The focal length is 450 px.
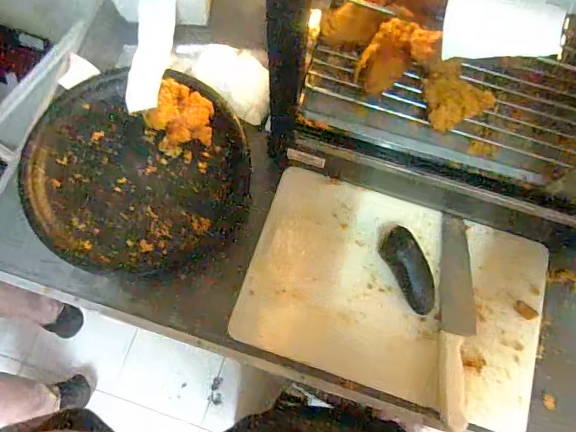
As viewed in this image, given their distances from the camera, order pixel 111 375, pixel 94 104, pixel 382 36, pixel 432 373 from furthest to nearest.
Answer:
pixel 111 375 → pixel 94 104 → pixel 432 373 → pixel 382 36

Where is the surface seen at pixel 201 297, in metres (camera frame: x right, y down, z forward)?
(-0.134, 0.125, 0.686)

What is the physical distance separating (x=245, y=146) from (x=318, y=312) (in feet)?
0.931

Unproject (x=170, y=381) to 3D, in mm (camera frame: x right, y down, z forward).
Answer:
(-366, 514, 1385)

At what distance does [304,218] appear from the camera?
2.305ft

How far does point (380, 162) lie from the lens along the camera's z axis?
2.420 ft

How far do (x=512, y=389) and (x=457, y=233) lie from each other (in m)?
0.238

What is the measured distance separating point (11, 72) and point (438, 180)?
1533 millimetres

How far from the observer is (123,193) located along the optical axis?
2.310 ft

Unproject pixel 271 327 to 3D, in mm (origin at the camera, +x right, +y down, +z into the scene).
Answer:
(-26, 166, 669)

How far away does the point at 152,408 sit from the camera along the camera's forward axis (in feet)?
4.470

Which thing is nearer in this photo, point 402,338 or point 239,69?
point 402,338

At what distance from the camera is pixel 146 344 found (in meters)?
1.400

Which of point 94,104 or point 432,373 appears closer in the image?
point 432,373

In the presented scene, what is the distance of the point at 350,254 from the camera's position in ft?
2.319

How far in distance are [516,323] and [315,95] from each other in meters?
0.453

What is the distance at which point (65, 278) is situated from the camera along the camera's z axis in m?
0.663

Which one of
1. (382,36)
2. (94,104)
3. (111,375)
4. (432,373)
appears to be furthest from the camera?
(111,375)

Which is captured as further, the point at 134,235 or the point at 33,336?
the point at 33,336

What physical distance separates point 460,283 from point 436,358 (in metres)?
0.123

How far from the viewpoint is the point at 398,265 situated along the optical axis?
2.276 ft

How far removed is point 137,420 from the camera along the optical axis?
135.2 cm

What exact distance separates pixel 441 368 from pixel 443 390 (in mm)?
28
